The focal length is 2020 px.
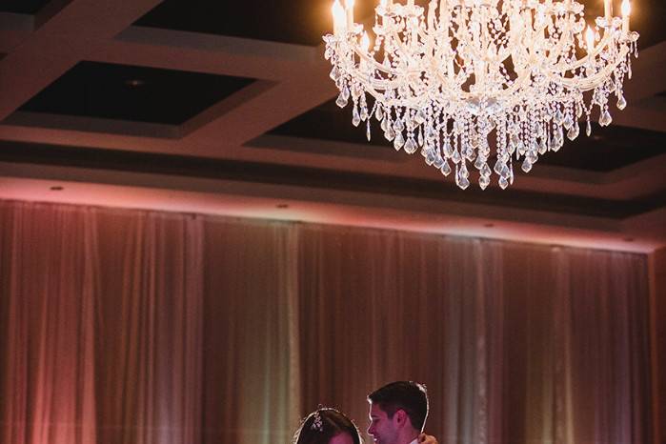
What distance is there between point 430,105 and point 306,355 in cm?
813

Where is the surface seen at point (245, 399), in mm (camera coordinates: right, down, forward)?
(-721, 1462, 16584)

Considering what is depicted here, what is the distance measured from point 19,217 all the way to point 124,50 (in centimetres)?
499

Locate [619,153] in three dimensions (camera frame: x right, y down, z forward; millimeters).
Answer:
(2179, -518, 15320)

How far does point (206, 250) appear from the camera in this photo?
16.7 meters

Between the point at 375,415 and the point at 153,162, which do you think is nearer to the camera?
the point at 375,415

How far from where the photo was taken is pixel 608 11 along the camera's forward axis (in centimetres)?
857

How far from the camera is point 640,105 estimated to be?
41.7ft

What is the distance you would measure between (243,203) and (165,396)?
169 cm

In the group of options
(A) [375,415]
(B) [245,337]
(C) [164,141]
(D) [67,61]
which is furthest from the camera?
(B) [245,337]

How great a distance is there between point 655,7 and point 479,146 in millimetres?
1883

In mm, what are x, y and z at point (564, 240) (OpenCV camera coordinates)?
(2089, 168, 18190)

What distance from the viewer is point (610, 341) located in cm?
1875

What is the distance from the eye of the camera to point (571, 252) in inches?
736

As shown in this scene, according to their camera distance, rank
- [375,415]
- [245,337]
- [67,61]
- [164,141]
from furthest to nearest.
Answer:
1. [245,337]
2. [164,141]
3. [67,61]
4. [375,415]

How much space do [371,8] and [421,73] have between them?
1035mm

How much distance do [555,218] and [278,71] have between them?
5802 mm

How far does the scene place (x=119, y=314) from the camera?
16117 mm

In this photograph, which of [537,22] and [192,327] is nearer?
[537,22]

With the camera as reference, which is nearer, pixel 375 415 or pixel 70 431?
pixel 375 415

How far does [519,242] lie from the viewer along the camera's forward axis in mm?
18429

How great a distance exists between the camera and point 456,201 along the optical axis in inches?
648

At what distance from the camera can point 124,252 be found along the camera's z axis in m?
16.3
